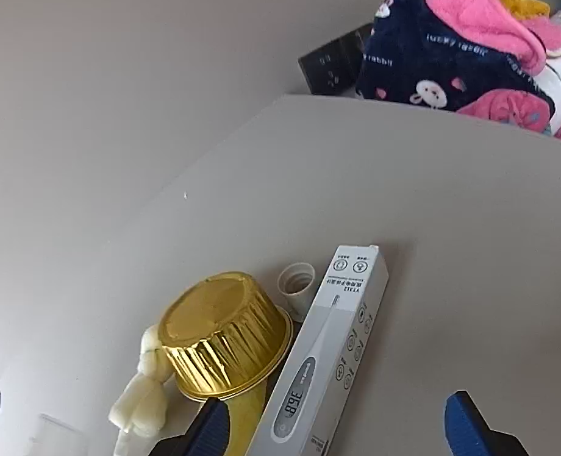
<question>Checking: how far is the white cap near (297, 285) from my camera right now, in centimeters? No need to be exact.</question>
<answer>The white cap near (297, 285) sits about 22 cm away.</answer>
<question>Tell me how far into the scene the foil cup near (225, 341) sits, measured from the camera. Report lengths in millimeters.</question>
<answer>It's roughly 179 mm from the lens.</answer>
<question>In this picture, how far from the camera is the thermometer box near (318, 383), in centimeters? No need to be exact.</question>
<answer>Estimated at 16 cm.</answer>
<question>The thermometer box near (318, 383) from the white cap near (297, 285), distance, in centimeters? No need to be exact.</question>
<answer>Looks like 7 cm.</answer>
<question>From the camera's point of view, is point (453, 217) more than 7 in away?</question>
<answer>Yep</answer>
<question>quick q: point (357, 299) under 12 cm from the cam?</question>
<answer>Nope</answer>
